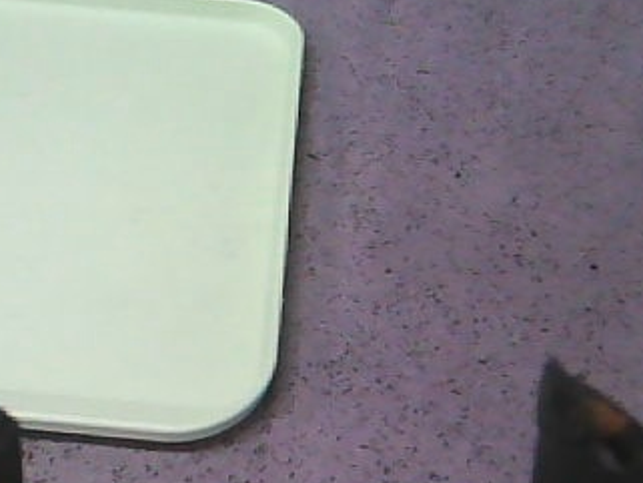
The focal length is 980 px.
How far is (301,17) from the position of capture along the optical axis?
20.26 inches

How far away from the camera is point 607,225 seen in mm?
418

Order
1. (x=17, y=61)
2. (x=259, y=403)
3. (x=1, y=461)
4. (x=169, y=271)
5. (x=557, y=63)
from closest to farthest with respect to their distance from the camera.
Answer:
(x=1, y=461) < (x=259, y=403) < (x=169, y=271) < (x=17, y=61) < (x=557, y=63)

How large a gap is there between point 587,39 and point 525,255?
0.172 m

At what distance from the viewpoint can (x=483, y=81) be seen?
19.12 inches

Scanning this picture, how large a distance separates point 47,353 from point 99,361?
0.061 ft

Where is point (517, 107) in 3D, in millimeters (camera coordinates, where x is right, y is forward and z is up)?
(93, 473, 64)

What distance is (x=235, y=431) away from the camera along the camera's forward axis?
0.328m

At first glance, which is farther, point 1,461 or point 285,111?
point 285,111

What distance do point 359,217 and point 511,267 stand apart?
63 mm

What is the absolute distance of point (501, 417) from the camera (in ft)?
1.128

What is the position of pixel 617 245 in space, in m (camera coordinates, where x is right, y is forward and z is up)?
(0.119, 0.411, -0.001)

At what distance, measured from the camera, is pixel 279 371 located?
34.8 cm

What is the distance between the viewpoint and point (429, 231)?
406mm

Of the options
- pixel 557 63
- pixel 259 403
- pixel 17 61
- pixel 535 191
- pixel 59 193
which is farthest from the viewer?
pixel 557 63

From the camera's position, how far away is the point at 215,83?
461 millimetres

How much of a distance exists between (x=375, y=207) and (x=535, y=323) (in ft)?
0.266

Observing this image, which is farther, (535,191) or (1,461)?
(535,191)

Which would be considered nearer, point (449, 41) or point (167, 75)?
point (167, 75)

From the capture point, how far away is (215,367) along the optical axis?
1.123ft

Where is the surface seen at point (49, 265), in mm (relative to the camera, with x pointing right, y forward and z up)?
(-104, 370, -9)

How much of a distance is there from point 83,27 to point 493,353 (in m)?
0.265
